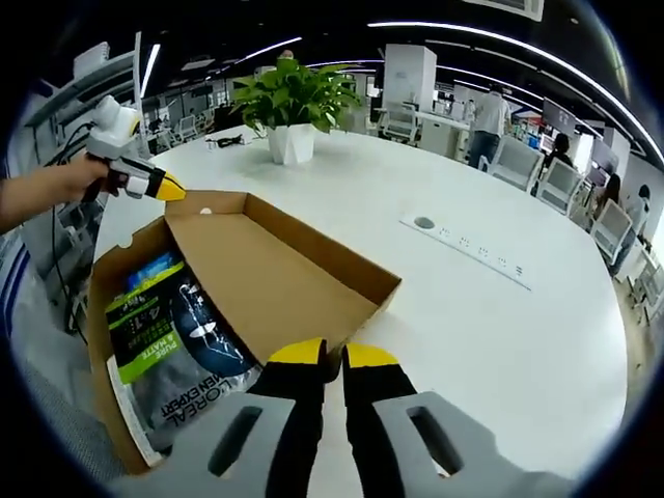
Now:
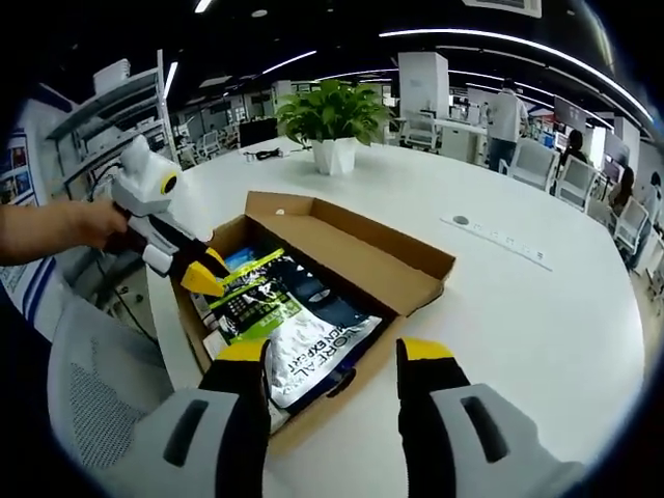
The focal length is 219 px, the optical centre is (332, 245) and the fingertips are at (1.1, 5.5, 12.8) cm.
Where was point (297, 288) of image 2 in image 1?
[181, 318]
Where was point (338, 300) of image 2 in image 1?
[221, 339]
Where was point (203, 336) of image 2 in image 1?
[106, 358]
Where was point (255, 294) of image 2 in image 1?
[145, 318]
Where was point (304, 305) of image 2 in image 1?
[183, 341]
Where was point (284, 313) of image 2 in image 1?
[163, 348]
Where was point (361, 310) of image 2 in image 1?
[247, 355]
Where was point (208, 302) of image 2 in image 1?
[108, 321]
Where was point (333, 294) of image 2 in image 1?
[218, 329]
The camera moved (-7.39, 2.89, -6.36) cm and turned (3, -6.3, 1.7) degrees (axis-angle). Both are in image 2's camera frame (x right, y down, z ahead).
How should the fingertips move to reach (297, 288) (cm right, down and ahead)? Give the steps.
Match in image 1: (181, 318)
Lens distortion: too large to triangulate
Estimated depth ≈ 22.3 cm
Right of the camera ≈ -3.7 cm
Down from the camera ≈ 4.5 cm
From the fingertips = (right, down, depth) − fingertips = (-3.7, 4.5, 22.3) − (1.1, 5.5, 12.8) = (-4.8, -1.0, 9.5) cm
Would the fingertips close on that exact spot? no
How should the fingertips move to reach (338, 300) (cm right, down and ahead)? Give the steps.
Match in image 1: (221, 339)
Lens distortion: too large to triangulate
Estimated depth ≈ 21.1 cm
Right of the camera = (x − centre x) × depth / focal length = (338 − 332) × 21.1 / 219 = 0.6 cm
Down from the camera = (y − centre y) × depth / focal length = (300 − 245) × 21.1 / 219 = 5.3 cm
From the fingertips = (right, down, depth) − fingertips = (0.6, 5.3, 21.1) − (1.1, 5.5, 12.8) = (-0.5, -0.2, 8.3) cm
Would the fingertips close on that exact spot? no
